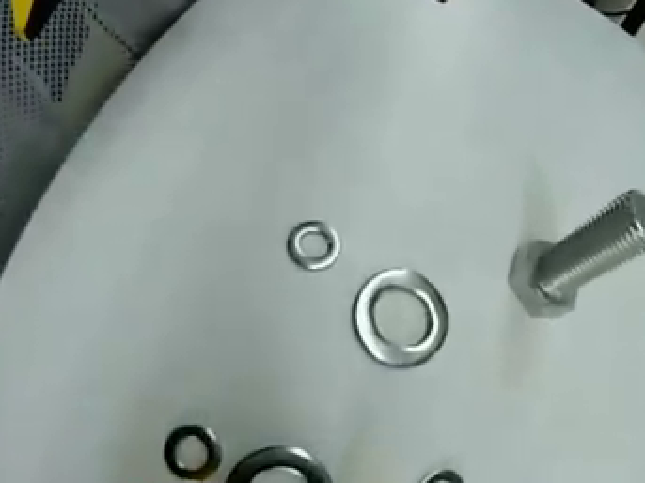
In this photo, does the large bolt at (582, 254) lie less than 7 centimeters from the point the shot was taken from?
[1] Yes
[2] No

[2] No

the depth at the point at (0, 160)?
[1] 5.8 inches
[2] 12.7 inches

[1] 5.8 inches

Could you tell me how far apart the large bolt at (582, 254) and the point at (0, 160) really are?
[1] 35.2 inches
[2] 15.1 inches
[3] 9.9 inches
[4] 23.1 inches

[3] 9.9 inches

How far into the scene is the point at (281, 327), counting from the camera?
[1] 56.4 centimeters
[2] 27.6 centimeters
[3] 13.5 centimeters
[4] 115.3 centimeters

[3] 13.5 centimeters

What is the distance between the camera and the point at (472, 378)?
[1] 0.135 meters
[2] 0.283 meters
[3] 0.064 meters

[1] 0.135 meters

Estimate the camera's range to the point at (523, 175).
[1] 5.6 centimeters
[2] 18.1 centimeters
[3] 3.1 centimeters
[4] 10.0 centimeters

[2] 18.1 centimeters

